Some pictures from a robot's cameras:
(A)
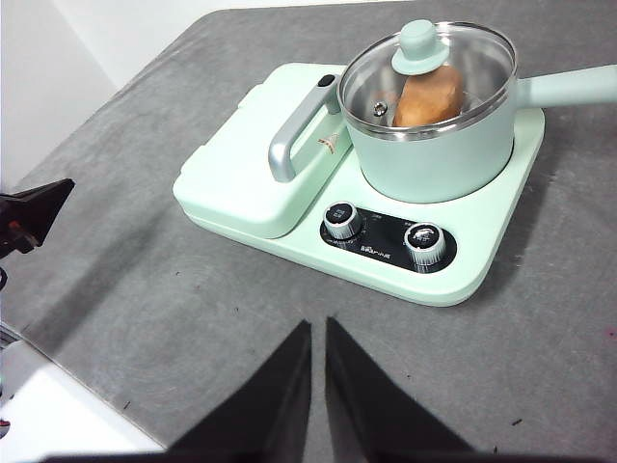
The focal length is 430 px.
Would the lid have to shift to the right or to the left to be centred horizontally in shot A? left
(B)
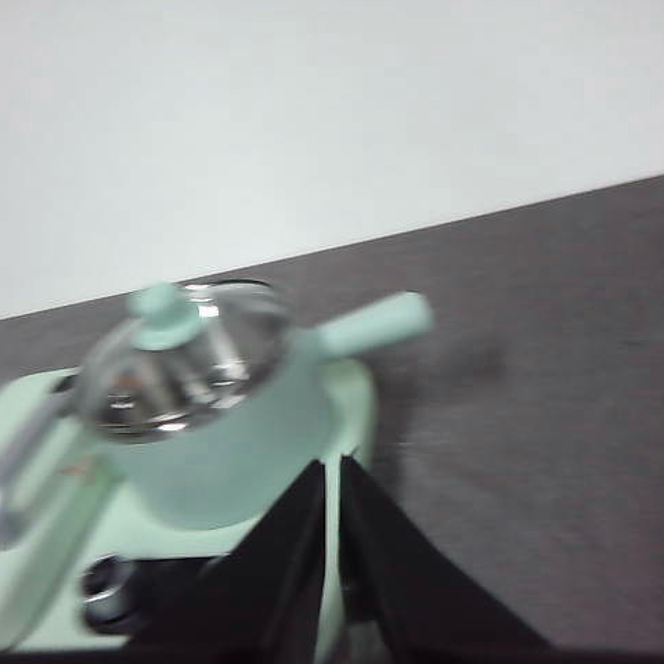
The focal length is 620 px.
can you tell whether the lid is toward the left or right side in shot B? left
